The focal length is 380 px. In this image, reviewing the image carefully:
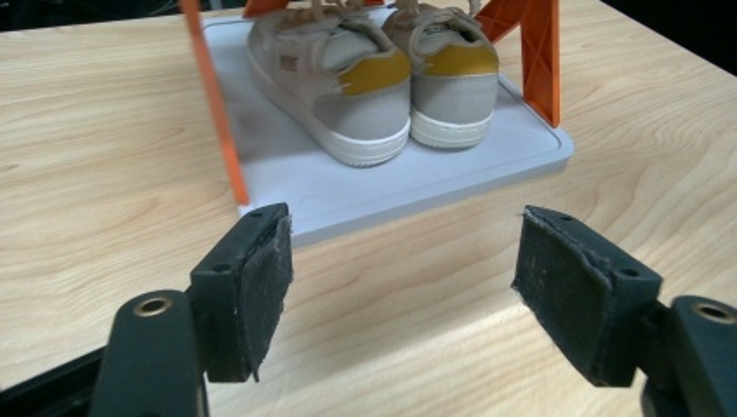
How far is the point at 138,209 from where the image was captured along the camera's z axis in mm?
221

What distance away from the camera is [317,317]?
0.191 m

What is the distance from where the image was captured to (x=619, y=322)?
0.067 metres

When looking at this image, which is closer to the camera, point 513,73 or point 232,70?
point 232,70

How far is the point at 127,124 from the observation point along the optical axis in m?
0.265

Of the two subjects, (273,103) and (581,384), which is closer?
(581,384)

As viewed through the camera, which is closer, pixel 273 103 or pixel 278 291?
pixel 278 291

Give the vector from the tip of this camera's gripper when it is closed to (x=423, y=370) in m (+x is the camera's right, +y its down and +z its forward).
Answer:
(0.016, 0.071, 0.066)

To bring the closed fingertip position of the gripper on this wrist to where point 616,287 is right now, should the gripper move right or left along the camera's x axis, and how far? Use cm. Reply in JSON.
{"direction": "right", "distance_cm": 3.3}

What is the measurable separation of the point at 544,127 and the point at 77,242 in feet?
1.043

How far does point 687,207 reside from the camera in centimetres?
26.4

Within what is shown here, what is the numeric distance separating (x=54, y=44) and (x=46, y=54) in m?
0.017

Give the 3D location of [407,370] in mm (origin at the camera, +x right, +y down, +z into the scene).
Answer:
(19, 77, 178)

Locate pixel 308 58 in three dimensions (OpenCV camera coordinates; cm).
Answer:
(-3.5, -9.0, 22.5)

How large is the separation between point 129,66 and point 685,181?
448 millimetres

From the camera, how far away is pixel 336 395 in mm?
169

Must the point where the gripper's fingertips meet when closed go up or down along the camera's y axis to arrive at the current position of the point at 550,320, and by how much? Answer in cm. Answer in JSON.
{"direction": "down", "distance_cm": 1.9}

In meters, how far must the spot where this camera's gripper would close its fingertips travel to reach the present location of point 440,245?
0.118

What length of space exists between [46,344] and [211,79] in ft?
0.481

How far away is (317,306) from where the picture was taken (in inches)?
7.64

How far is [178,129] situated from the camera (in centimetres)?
26.7

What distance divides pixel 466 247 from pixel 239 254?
17.7 centimetres

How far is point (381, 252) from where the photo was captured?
21.8cm

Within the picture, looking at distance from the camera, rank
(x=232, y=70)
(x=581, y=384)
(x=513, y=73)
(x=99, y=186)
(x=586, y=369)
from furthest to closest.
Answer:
(x=513, y=73) > (x=232, y=70) > (x=99, y=186) > (x=581, y=384) > (x=586, y=369)

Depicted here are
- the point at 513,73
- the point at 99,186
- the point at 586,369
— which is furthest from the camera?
the point at 513,73

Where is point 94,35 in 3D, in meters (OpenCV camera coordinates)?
(-0.242, -0.154, 0.332)

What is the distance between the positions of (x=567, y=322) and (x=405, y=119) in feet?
0.595
